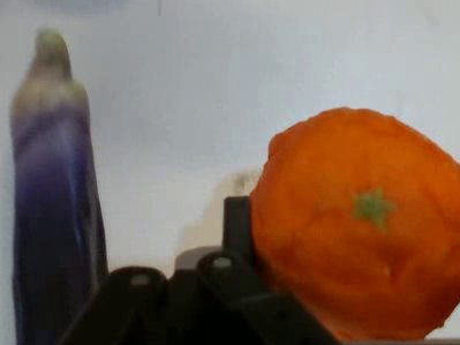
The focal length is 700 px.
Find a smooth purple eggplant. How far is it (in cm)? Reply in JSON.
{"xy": [61, 269], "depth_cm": 25.7}
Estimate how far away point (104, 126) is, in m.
0.299
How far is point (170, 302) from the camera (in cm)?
13.2
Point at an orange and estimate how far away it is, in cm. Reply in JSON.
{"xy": [371, 223], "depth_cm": 14.2}
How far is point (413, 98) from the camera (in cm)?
29.7
